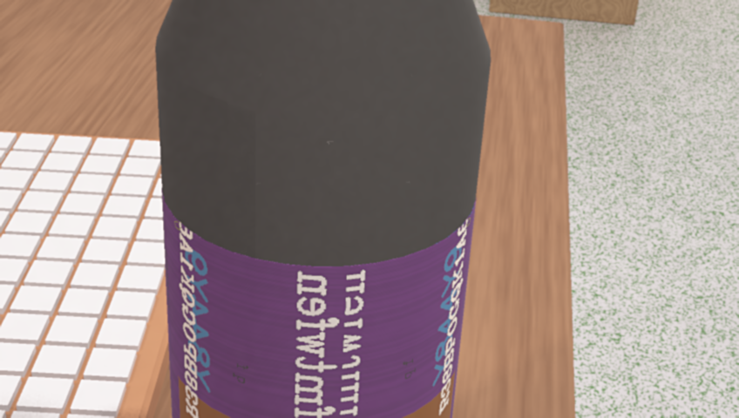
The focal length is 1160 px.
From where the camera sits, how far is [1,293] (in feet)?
1.526

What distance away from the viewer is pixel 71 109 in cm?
65.0

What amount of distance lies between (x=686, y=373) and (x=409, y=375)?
1475mm

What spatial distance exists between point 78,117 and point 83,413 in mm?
270

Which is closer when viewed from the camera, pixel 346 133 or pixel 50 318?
pixel 346 133

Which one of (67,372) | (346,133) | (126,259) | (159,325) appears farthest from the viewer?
(126,259)

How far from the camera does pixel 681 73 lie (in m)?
2.620

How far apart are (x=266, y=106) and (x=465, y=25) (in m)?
0.048

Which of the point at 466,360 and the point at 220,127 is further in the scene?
the point at 466,360

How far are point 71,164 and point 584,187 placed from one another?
5.454ft

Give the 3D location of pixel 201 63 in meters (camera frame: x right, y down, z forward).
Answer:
(-0.035, -0.030, 0.240)

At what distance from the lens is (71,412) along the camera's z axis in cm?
40.8

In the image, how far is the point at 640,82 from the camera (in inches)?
101.01

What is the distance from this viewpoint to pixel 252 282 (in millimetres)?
255

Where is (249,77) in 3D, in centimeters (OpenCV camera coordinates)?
(-2.4, -2.6, 23.4)

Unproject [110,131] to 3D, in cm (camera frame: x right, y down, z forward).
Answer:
(-14.0, -4.2, 63.0)

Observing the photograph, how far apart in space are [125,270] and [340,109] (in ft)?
0.894

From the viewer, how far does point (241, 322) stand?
262mm

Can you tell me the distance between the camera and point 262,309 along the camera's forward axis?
0.258 meters

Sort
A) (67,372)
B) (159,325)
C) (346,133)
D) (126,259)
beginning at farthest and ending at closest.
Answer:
(126,259), (159,325), (67,372), (346,133)

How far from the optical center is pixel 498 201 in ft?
1.916

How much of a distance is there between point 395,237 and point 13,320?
9.74 inches
